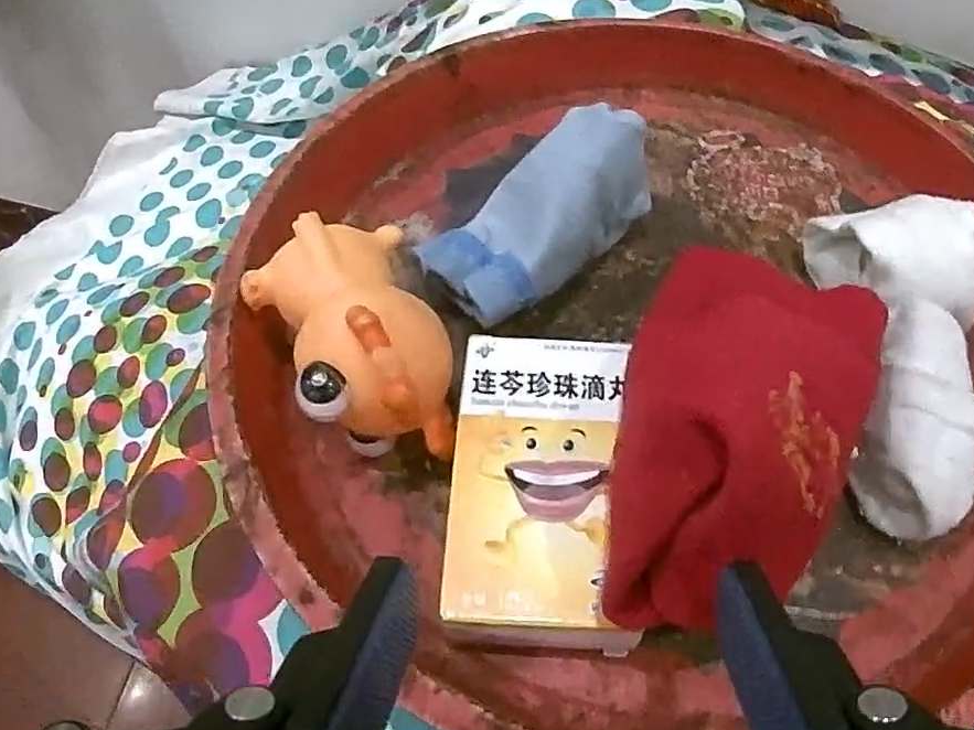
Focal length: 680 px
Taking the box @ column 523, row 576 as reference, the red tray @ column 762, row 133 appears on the right side in the photo.
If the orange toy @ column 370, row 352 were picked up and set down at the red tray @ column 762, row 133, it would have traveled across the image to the right.
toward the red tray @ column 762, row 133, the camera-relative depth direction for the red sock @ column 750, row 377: farther
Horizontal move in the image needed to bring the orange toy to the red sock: right.
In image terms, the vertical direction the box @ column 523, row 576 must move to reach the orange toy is up.
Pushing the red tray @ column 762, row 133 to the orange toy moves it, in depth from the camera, closer
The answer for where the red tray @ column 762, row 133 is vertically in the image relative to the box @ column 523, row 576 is up.
